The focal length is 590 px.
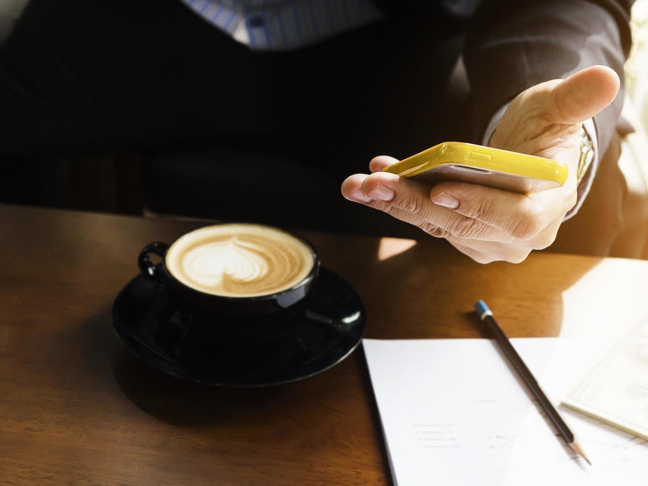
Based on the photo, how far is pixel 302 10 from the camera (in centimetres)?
105

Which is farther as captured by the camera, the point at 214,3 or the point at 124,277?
the point at 214,3

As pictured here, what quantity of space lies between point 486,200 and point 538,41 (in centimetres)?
38

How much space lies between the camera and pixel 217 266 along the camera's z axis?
1.66 feet

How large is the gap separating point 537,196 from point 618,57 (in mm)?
413

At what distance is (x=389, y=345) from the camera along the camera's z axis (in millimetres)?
520

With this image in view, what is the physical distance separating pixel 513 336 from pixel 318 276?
191 mm

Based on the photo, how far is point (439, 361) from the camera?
1.64ft

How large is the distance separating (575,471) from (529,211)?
181mm

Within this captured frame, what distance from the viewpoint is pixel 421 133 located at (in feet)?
3.39

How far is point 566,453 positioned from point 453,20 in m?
0.87

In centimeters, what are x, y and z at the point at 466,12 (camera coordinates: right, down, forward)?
(26, -42, 109)

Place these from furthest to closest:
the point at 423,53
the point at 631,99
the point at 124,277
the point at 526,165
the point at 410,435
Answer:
the point at 631,99
the point at 423,53
the point at 124,277
the point at 410,435
the point at 526,165

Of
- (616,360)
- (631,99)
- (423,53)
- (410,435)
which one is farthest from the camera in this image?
(631,99)

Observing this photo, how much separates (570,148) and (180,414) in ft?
1.30

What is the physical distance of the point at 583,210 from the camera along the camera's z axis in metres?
0.95

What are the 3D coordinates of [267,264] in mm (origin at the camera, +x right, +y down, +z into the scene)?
(-49, 19, 515)

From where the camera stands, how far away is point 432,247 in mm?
706

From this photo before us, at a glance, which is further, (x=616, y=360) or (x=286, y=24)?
(x=286, y=24)

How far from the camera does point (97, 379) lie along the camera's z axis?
0.46m

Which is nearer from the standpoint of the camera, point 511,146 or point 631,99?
point 511,146

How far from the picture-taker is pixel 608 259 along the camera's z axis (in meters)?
0.69

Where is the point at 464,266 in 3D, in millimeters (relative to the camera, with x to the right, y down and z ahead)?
(157, 26, 665)
